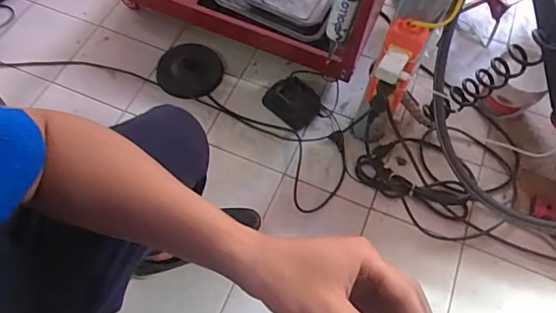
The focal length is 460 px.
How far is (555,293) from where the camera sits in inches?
35.52

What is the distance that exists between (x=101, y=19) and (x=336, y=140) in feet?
2.080

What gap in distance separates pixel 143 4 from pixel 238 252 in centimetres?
90.5

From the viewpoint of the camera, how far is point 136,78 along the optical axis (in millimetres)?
1037

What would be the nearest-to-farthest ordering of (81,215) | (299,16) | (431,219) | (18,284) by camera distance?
1. (81,215)
2. (18,284)
3. (431,219)
4. (299,16)

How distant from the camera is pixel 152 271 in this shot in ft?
2.715

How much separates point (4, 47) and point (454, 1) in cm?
94.6

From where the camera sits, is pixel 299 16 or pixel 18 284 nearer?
pixel 18 284

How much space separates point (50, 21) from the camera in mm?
1090

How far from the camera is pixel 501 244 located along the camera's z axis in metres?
0.939

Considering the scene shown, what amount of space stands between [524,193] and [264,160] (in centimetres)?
57.1

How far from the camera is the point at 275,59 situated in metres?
1.083

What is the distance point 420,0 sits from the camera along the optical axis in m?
0.681

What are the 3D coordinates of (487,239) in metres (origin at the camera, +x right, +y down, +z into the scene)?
(0.430, 0.170, 0.940)

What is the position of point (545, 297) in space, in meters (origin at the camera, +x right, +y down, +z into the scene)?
(0.526, 0.276, 0.902)

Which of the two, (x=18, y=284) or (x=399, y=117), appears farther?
(x=399, y=117)

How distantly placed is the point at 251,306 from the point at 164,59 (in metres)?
0.583

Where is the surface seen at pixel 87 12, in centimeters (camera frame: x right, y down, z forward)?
(-45.8, -34.5, 110.2)

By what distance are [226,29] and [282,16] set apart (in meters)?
0.130

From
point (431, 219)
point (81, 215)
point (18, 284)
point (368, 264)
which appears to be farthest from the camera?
point (431, 219)

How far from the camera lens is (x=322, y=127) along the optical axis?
3.415 feet

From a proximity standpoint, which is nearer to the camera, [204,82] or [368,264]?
[368,264]

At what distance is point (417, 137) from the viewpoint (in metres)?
1.054
